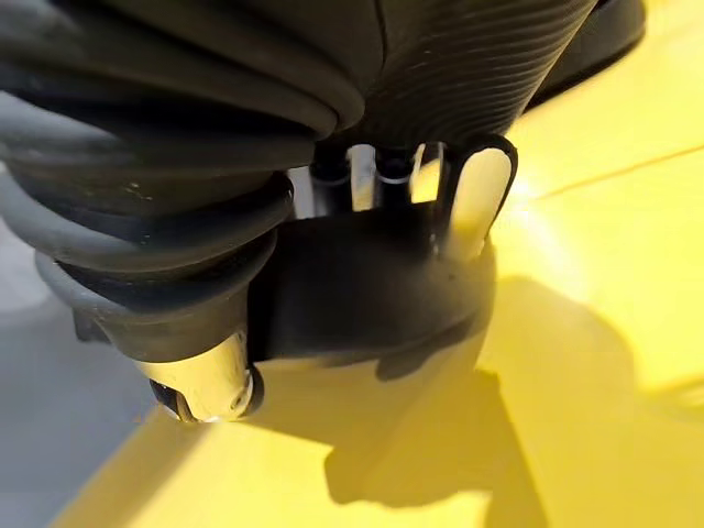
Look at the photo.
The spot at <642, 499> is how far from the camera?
Estimated at 7.6 centimetres.

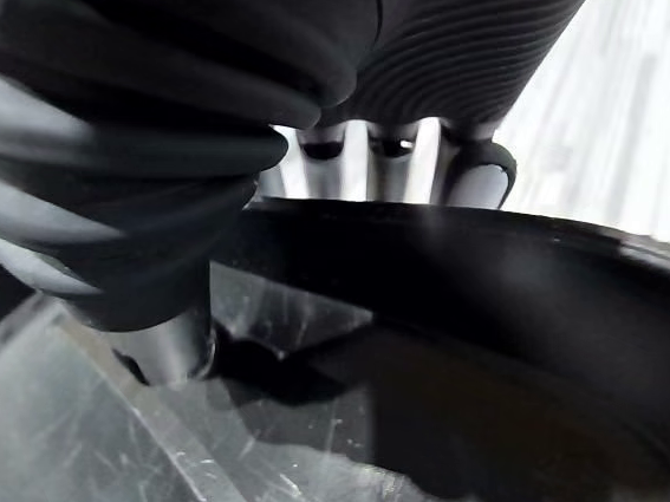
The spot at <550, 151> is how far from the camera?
Estimated at 79.5 centimetres.

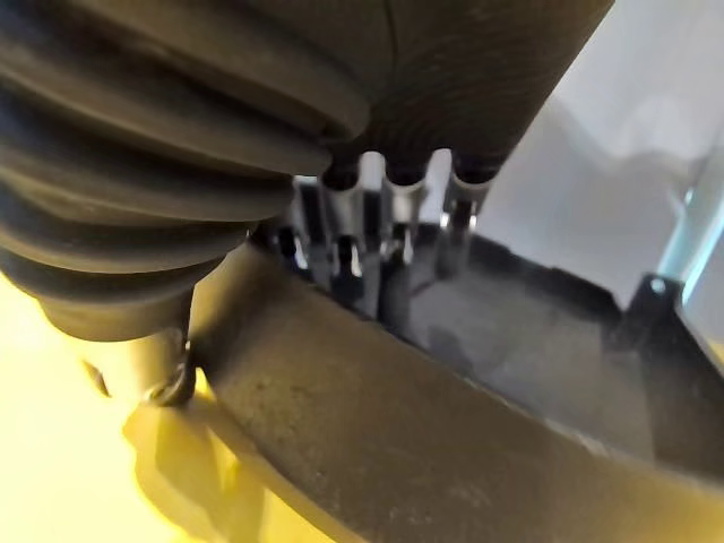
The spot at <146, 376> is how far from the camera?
Estimated at 9.0 centimetres.

